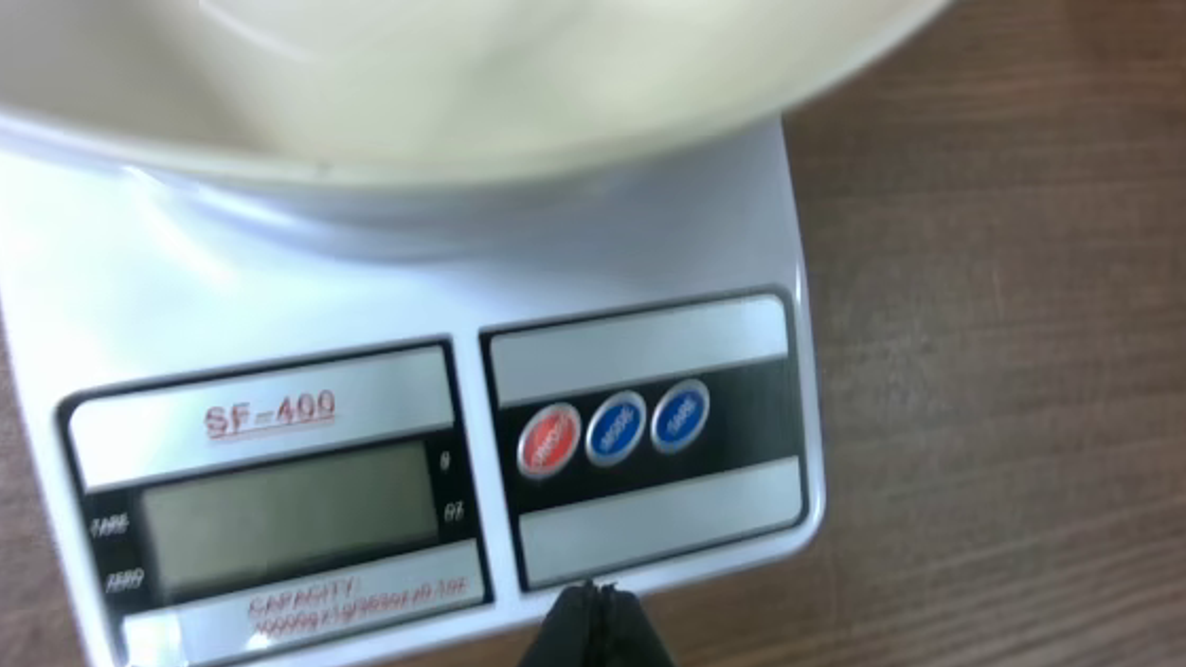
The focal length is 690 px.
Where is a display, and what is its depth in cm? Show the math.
Location: (240, 526)
Edge pixels: (280, 466), (299, 564)
Apparent size = √((299 − 280)² + (564 − 466)²) = 100 px
Actual size ≈ 1.9 cm
Depth = focal length × actual size ÷ apparent size = 690 × 1.9 ÷ 100 = 13.1 cm
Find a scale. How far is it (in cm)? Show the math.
Location: (382, 426)
Edge pixels: (29, 431), (805, 283)
Apparent size = √((805 − 29)² + (431 − 283)²) = 790 px
Actual size ≈ 15.0 cm
Depth = focal length × actual size ÷ apparent size = 690 × 15.0 ÷ 790 = 13.1 cm
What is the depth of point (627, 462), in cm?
14.5
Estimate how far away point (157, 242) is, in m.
0.120
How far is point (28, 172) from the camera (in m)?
0.116
